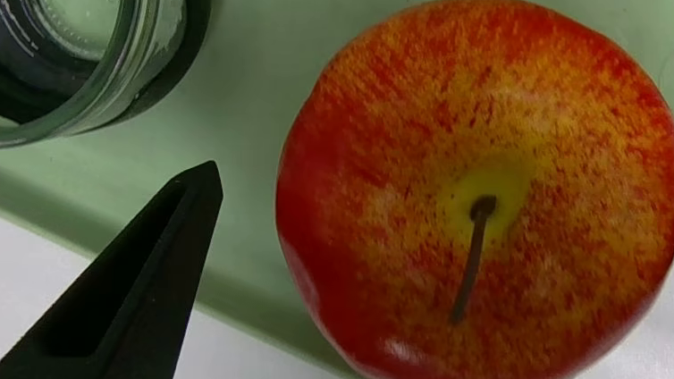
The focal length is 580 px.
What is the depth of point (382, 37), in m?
0.10
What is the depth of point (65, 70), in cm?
15.3
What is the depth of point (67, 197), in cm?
17.2
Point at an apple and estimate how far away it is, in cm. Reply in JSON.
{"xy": [482, 171], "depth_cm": 9.4}
